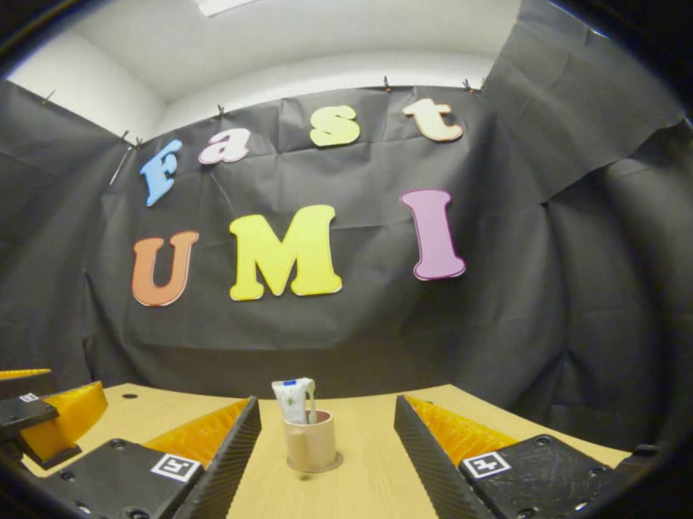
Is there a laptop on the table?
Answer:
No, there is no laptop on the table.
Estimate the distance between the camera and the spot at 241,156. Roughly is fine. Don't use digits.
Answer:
One hundred one centimetres.
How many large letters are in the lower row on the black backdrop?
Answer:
There are three letters in the lower row.
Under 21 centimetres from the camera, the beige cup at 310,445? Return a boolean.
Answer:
False
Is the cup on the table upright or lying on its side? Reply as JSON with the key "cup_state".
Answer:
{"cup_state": "upright"}
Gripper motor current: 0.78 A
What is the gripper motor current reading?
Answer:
The gripper motor current is 0.78 A.
